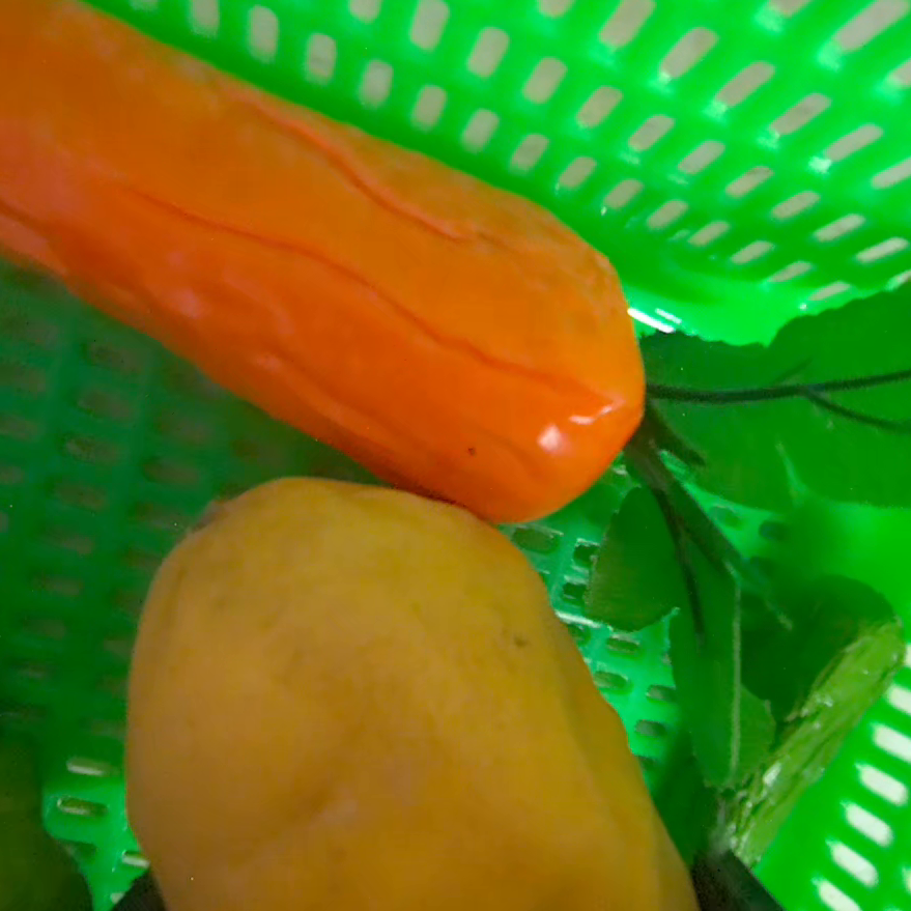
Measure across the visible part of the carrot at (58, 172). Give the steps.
Actual size ≈ 2.6 cm
Edge pixels: (13, 257), (134, 31)
Apparent size = √((134 − 13)² + (257 − 31)²) = 256 px
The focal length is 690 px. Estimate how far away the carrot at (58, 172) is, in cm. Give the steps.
Distance = focal length × actual size / apparent size = 690 × 2.6 / 256 = 7.0 cm
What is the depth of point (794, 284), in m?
0.111
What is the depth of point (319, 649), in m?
0.061
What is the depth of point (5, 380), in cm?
10.0
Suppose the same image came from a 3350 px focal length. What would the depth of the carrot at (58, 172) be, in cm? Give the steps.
Distance = focal length × actual size / apparent size = 3350 × 2.6 / 256 = 34.0 cm
